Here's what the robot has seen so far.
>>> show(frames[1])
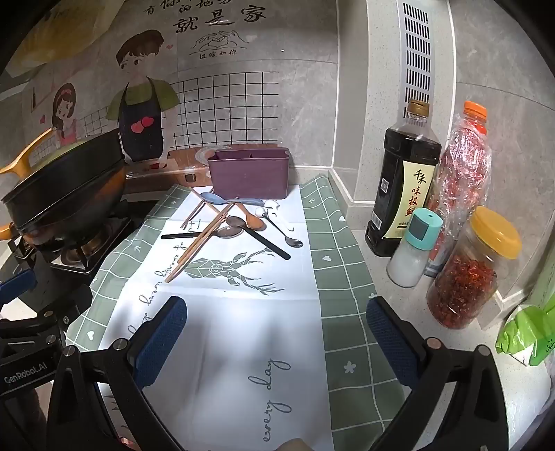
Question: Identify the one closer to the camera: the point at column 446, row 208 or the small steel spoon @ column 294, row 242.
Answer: The point at column 446, row 208

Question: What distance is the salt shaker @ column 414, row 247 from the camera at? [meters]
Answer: 0.250 m

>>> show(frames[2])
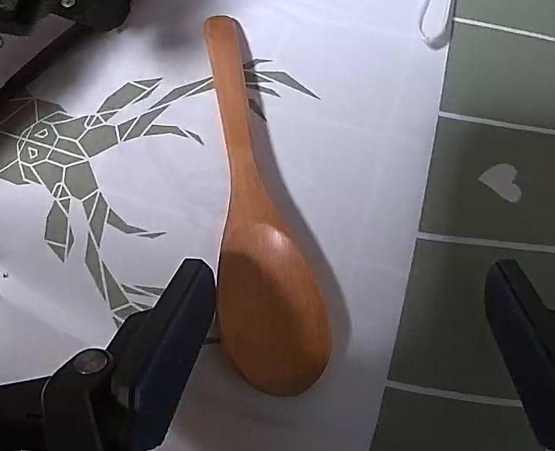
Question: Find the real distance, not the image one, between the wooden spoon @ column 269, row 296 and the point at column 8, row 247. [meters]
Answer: 0.101 m

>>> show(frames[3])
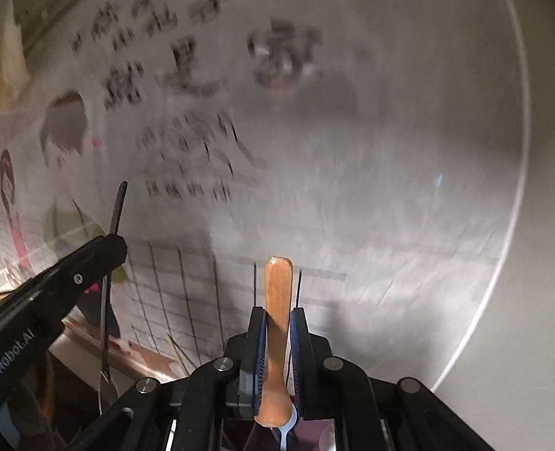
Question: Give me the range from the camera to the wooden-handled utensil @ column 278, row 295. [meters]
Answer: 0.109 m

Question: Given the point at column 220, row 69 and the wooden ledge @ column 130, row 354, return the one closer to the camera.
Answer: The point at column 220, row 69

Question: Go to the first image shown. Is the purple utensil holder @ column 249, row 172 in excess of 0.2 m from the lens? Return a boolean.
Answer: True

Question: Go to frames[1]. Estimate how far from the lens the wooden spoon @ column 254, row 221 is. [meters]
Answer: 0.410 m

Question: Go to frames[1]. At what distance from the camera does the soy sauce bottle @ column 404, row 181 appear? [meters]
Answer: 0.257 m

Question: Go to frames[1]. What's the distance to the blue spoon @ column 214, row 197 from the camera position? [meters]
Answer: 0.489 m

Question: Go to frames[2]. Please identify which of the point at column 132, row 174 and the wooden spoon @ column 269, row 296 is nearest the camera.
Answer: The wooden spoon @ column 269, row 296

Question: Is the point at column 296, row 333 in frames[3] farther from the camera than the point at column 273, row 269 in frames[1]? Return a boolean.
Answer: False

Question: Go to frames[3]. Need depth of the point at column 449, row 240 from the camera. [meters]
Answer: 0.168 m

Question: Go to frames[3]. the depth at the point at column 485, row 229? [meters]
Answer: 0.155 m

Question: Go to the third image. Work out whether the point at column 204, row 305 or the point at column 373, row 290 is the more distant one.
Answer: The point at column 204, row 305

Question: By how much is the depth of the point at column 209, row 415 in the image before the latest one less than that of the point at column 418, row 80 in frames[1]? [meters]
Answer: 0.108 m

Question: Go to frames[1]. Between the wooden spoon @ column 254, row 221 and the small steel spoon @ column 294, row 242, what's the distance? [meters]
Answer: 0.090 m

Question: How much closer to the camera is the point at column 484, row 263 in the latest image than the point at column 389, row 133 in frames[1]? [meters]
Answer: 0.090 m

